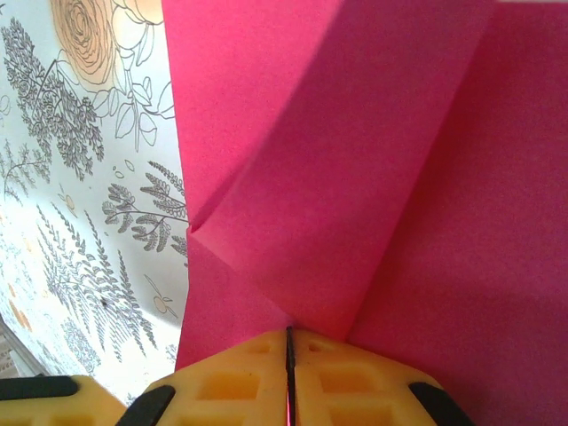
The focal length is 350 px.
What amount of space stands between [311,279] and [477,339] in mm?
34

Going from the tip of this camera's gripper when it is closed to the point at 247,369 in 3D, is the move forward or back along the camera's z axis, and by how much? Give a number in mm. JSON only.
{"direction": "back", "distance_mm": 24}

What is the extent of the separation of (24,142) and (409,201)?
204mm

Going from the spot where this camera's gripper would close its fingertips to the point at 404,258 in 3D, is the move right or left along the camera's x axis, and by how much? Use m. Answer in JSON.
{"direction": "right", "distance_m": 0.021}

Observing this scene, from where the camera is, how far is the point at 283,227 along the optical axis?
0.08 m

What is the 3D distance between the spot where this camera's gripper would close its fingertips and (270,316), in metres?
0.009

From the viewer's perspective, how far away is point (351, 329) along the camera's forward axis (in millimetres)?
77

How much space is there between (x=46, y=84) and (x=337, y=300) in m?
0.14

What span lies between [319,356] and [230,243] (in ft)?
0.12

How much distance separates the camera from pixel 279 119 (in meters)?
0.07

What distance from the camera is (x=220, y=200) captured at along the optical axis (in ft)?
0.30

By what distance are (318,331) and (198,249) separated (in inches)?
1.76

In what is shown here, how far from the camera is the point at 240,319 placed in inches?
4.04

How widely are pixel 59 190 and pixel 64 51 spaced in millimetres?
77

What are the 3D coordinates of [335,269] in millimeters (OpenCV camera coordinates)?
(11, 12, 74)

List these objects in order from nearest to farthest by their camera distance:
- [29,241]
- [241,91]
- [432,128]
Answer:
[432,128] < [241,91] < [29,241]

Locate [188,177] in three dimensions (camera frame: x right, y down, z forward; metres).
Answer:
(-0.028, -0.010, 0.097)

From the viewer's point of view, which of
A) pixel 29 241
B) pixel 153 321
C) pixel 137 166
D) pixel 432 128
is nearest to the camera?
pixel 432 128

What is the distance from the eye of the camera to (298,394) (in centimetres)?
6.0

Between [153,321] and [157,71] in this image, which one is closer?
[157,71]

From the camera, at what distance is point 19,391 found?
0.09m

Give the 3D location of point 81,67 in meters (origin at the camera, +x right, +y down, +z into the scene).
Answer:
(-0.070, -0.050, 0.117)

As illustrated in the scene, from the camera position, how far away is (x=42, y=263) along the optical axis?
0.24m

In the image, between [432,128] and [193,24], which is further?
[193,24]

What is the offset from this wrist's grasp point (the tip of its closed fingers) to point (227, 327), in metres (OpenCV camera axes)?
(-0.020, 0.000, 0.015)

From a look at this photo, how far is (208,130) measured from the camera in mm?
86

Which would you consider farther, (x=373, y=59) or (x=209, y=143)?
(x=209, y=143)
